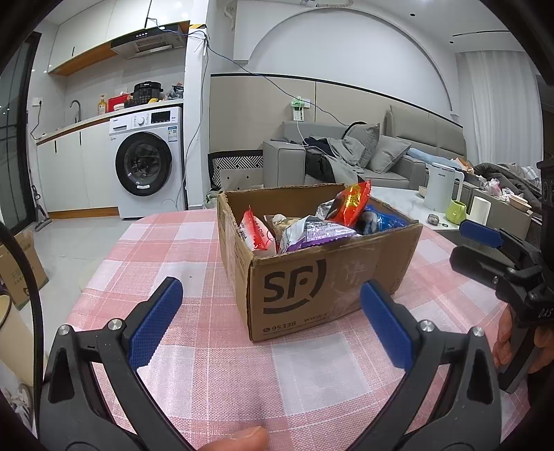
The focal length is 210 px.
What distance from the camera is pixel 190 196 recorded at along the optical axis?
7.009ft

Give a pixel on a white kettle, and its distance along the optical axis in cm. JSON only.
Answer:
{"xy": [441, 187], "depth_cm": 100.3}

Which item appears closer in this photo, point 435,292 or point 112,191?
point 435,292

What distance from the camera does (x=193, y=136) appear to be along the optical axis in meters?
1.93

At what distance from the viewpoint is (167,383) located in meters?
0.18

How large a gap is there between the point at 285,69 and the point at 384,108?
162.3cm

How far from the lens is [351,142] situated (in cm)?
222.2

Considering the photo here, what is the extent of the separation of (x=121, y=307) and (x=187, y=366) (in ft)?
0.56

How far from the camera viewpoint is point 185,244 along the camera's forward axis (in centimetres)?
48.7

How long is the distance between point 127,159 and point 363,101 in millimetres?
3145

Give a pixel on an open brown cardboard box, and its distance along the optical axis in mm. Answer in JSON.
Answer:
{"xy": [322, 281], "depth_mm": 239}

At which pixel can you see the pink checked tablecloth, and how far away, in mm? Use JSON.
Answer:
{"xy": [194, 257], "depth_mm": 440}

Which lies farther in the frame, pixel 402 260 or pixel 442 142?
pixel 442 142

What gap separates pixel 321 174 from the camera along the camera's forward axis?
6.159ft

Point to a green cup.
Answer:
(457, 212)

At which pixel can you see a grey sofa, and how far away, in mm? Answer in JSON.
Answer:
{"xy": [284, 164], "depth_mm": 1897}

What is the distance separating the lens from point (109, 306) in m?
0.27

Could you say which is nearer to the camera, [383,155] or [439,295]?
[439,295]

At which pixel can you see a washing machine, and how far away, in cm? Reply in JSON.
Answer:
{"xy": [147, 161], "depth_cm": 194.9}

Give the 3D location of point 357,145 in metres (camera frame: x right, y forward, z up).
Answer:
(1.002, 2.228, 0.825)

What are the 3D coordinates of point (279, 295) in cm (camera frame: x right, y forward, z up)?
(0.9, 22.4, -8.6)

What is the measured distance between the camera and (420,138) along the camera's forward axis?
2.76m

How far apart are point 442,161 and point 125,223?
4.42 metres
